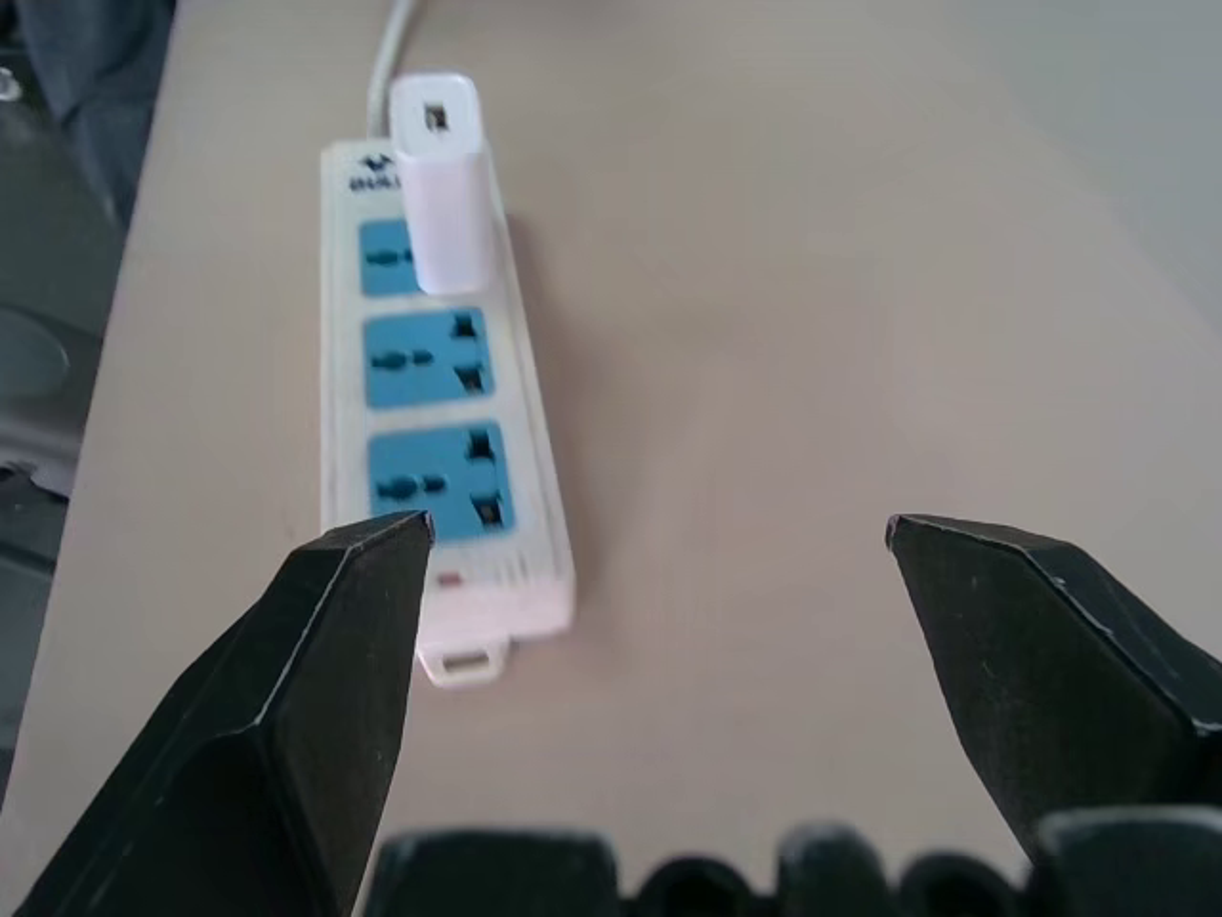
Planning a pinch grasp on the white charger seen at (440, 142): how wide is it in metres? -> Approx. 0.022m.
I want to know how far the power strip seen at (434, 425) is from the white charger seen at (440, 142). Report lengths in metres. -> Approx. 0.069m.
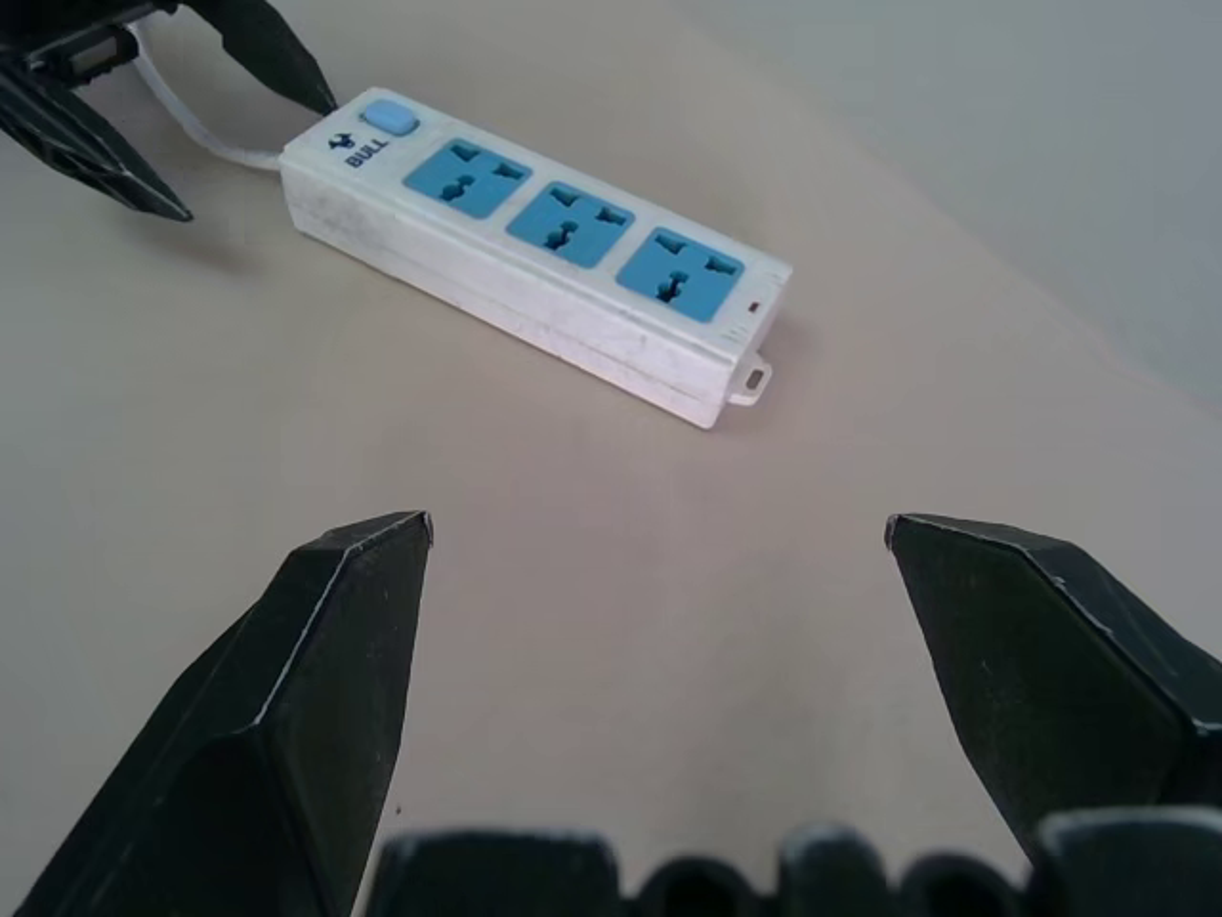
Planning a pinch grasp on the power strip seen at (642, 297): how wide is it in metres? -> Approx. 0.061m.
I want to know how far the power strip seen at (642, 297) is from the blue switch seen at (388, 115). Report lengths in metres. -> Approx. 0.119m.
